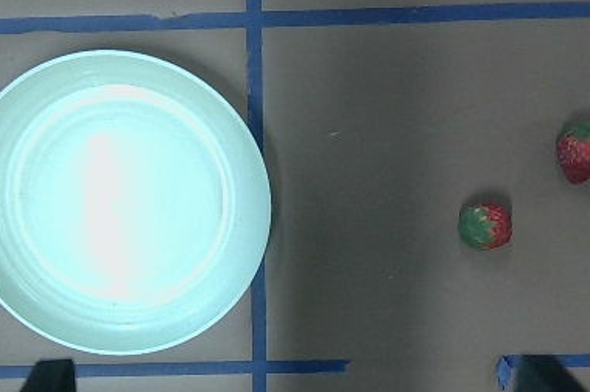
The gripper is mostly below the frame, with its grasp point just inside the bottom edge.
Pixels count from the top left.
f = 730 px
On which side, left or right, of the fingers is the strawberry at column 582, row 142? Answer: right
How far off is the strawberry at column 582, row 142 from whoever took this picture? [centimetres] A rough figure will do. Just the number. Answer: 44
